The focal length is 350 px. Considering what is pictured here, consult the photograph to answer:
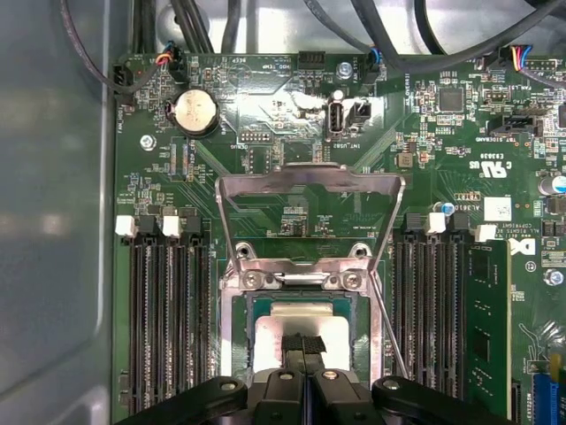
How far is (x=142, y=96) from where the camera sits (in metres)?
0.17

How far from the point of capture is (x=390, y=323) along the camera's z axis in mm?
166

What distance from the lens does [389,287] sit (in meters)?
0.17

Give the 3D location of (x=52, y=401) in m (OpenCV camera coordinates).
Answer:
(-0.086, 0.069, 0.129)

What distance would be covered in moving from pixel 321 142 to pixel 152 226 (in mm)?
87

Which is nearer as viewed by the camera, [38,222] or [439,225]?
[38,222]

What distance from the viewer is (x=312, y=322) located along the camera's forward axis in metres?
0.16

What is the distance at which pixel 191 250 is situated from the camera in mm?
166

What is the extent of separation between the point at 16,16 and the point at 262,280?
0.13 meters

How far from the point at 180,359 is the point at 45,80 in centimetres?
13.0

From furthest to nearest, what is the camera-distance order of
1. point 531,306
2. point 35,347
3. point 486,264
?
point 531,306 → point 486,264 → point 35,347

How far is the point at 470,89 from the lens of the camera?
0.556 feet

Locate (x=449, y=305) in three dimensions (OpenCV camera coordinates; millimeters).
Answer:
(79, 42, 164)

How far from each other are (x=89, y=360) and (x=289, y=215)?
0.11 meters

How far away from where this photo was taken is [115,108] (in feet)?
0.56

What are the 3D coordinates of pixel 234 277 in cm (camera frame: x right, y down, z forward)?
(-2.3, 2.9, 16.6)

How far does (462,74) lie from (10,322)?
0.693 ft

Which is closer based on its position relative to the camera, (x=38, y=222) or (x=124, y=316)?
(x=38, y=222)

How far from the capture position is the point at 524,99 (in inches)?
6.66

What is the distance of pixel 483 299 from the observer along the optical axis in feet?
0.49

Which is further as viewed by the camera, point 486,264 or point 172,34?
point 172,34

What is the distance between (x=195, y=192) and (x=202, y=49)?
0.252ft

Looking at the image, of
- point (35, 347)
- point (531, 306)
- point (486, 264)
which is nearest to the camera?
point (35, 347)
